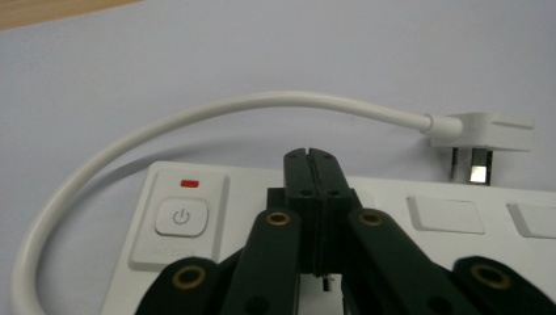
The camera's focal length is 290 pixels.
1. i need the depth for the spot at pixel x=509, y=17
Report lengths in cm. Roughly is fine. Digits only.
26
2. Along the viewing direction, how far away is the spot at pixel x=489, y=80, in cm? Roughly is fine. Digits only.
21
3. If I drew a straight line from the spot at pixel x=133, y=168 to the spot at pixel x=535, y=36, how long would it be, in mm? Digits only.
334
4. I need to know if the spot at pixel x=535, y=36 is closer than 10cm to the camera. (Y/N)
N
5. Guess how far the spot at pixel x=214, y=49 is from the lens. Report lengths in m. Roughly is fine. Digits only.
0.20
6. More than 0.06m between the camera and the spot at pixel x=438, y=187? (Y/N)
Y
